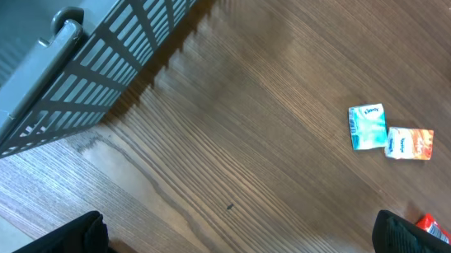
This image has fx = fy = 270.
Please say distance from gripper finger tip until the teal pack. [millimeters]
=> 405
